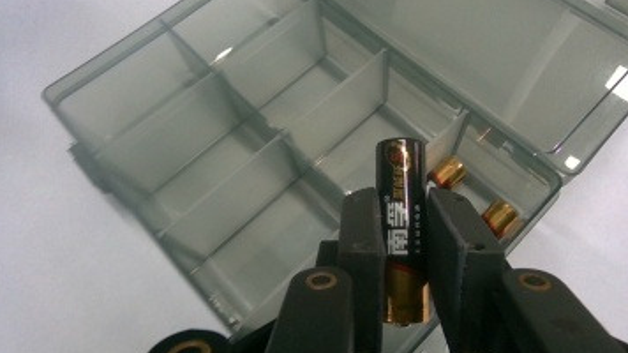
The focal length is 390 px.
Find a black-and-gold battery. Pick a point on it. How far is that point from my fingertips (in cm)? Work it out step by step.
Where the fingertips would meet: at (396, 226), depth ≈ 11.2 cm
Black-and-gold battery: at (401, 179), depth ≈ 9.6 cm
Forward = object depth - fingertip depth = 9.6 - 11.2 = -1.6 cm
Right of the fingertips ≈ 0.0 cm
Down from the fingertips ≈ -1.3 cm
Total distance = √(forward² + right² + down²) = √((-1.6)² + 0.0² + (-1.3)²) = 2.1 cm
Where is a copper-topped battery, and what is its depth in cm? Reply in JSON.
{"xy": [448, 173], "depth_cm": 18.3}
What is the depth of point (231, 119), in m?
0.205
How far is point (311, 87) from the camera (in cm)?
22.1
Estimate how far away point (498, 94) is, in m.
0.213
